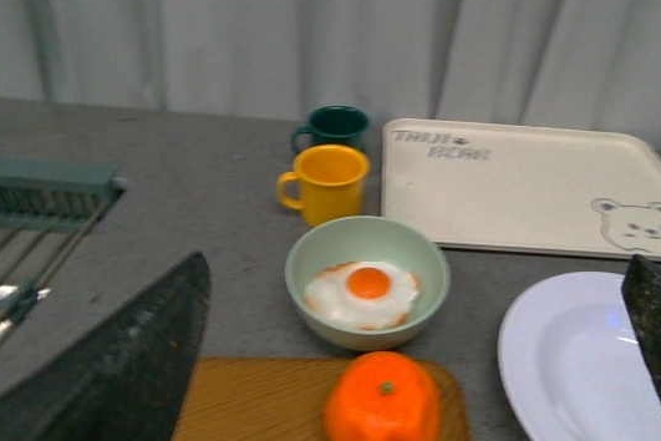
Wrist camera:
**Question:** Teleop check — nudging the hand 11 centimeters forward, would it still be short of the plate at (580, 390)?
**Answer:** yep

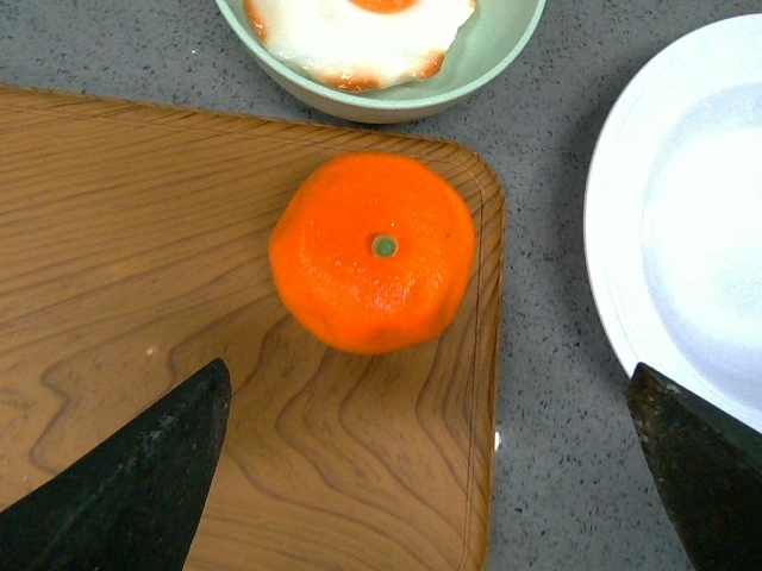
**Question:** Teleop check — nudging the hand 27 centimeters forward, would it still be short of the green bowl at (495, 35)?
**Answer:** nope

